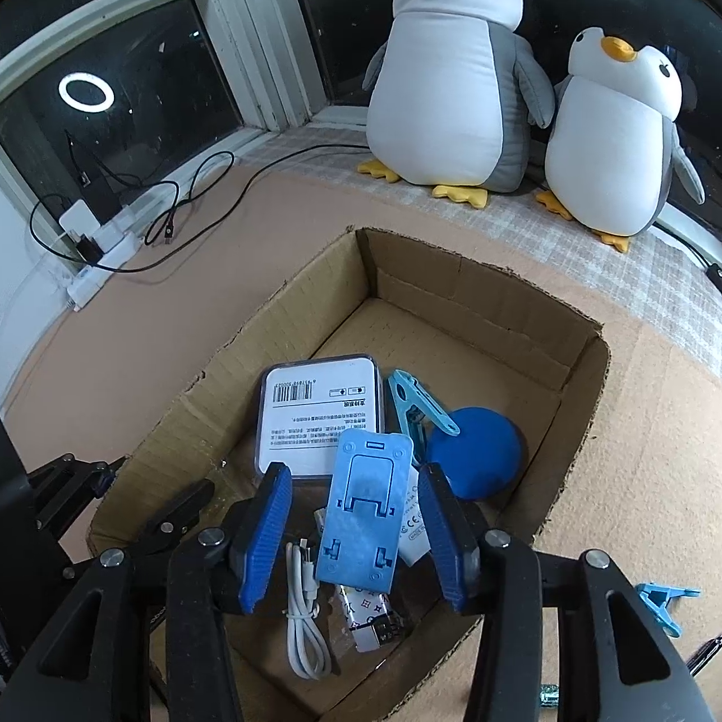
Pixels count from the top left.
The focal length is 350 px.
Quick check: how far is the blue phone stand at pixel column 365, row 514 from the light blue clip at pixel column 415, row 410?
0.064m
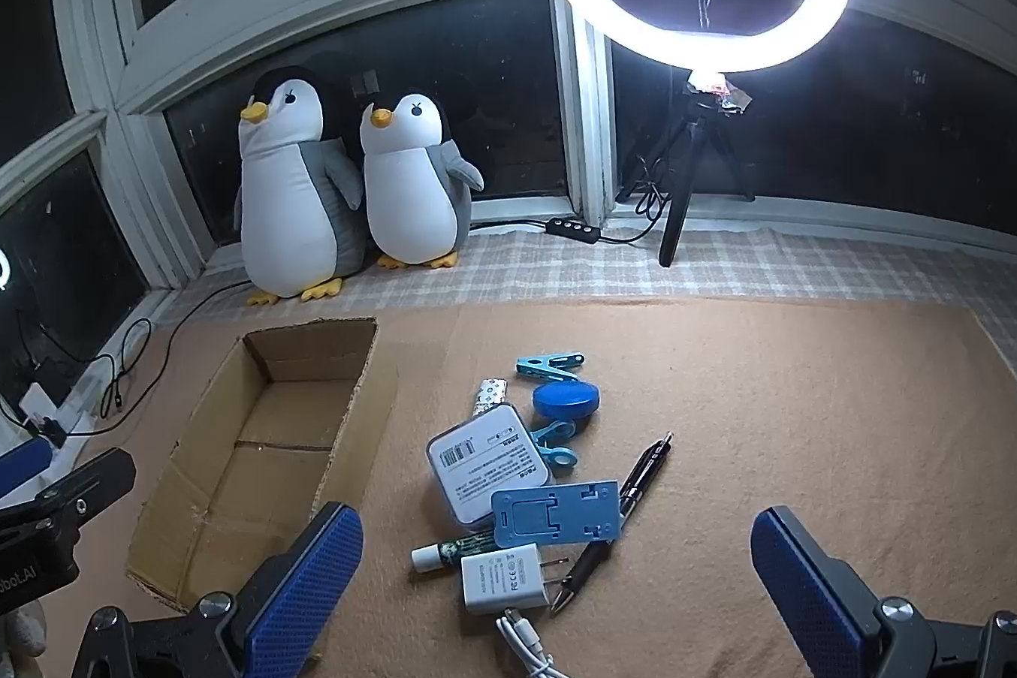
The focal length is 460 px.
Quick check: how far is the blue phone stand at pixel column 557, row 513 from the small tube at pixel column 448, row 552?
0.073m
